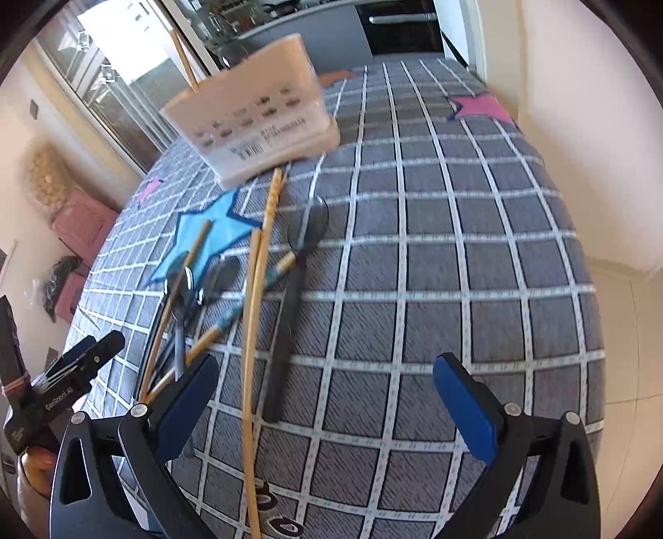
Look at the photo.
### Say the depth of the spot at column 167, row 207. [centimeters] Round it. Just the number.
33

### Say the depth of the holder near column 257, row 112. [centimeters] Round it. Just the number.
20

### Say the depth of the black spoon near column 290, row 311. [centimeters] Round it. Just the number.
17

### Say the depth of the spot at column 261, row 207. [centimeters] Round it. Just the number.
24

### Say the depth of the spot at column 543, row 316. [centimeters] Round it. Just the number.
11

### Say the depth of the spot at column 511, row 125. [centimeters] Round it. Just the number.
18

